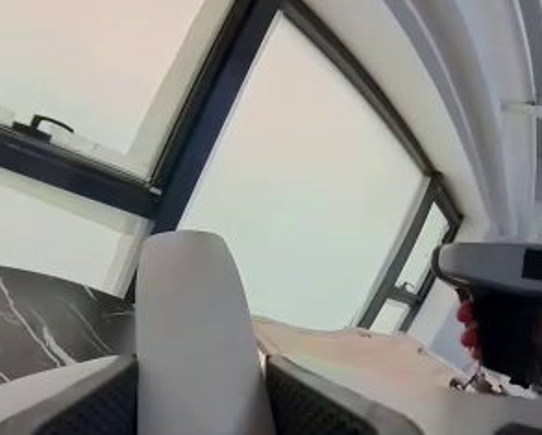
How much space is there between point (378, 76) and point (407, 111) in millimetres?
293

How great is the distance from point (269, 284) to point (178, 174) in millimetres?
723

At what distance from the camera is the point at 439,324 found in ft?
6.866

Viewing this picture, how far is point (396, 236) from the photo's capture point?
1.879m

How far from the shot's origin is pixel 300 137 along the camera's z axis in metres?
1.164

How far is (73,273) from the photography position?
2.463 ft

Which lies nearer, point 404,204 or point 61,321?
point 61,321

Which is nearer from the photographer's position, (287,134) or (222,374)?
(222,374)

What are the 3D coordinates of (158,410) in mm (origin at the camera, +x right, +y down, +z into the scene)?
(-35, 66, 78)

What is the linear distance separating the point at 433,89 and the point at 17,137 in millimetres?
1503

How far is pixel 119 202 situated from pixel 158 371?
78.4 cm

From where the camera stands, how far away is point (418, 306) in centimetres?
227.2

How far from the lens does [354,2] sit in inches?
32.47

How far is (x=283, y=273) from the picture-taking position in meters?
1.335

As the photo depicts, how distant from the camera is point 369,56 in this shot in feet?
3.605

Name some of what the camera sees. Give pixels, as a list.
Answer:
- pale handset [494, 271]

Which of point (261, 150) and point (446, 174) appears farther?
point (446, 174)

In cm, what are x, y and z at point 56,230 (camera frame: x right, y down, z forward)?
(-64.3, 4.0, 68.4)
